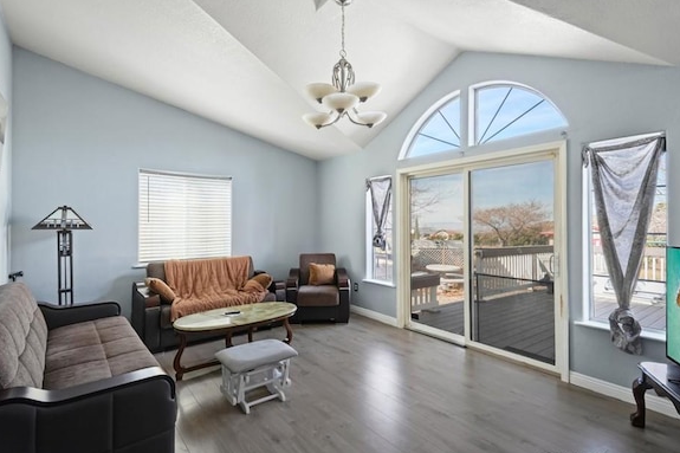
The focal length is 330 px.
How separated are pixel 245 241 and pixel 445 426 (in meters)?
3.94

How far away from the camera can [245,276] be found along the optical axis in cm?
490

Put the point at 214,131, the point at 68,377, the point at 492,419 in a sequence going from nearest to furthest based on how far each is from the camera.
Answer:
the point at 68,377
the point at 492,419
the point at 214,131

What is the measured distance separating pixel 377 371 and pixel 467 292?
1418 mm

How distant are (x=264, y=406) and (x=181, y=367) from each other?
1009 mm

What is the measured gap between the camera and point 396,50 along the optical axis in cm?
335

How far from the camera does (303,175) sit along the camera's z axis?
5.98m

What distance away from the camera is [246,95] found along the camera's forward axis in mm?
3946

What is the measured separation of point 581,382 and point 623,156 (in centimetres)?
189

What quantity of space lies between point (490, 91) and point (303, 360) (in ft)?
11.4

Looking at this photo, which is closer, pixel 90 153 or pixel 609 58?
pixel 609 58

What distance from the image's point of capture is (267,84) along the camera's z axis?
3.63 metres

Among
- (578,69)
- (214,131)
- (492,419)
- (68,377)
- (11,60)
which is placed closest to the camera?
(68,377)

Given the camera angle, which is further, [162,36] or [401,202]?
[401,202]

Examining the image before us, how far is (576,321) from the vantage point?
9.69 ft

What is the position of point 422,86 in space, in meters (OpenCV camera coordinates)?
(1.03, -1.75, 4.16)

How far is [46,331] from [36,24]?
9.38ft

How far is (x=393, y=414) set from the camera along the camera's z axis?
247 cm

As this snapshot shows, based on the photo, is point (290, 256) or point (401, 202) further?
point (290, 256)

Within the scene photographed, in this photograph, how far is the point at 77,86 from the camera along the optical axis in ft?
13.1

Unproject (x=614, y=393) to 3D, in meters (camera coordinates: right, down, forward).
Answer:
(2.17, 1.32, 2.71)

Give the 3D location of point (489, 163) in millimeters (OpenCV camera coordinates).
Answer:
(1602, -677, 3612)

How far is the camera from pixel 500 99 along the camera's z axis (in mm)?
3544
